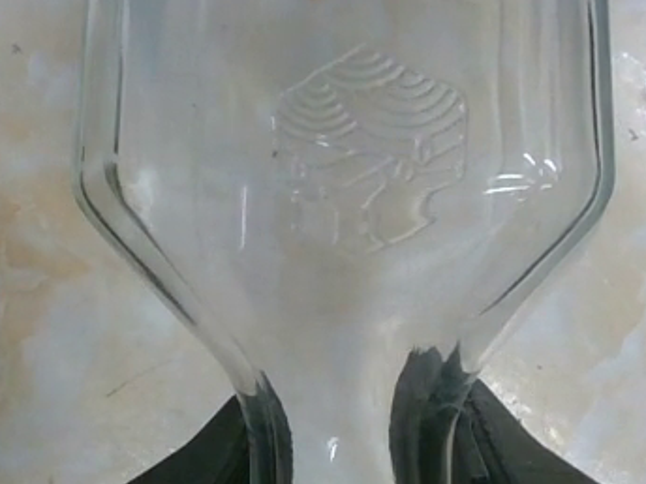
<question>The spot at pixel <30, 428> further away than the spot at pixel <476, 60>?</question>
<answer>Yes.</answer>
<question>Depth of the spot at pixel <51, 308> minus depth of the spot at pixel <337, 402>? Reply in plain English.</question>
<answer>From the viewpoint, the spot at pixel <51, 308> is farther than the spot at pixel <337, 402> by approximately 115 mm.</answer>
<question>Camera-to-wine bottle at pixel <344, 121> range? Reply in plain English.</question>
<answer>The distance from the camera to the wine bottle at pixel <344, 121> comes out to 100 mm.</answer>
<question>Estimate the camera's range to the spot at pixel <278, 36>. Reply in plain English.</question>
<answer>In camera coordinates, the spot at pixel <278, 36> has a depth of 100 mm.</answer>
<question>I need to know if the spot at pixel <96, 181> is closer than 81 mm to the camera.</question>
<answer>No.</answer>
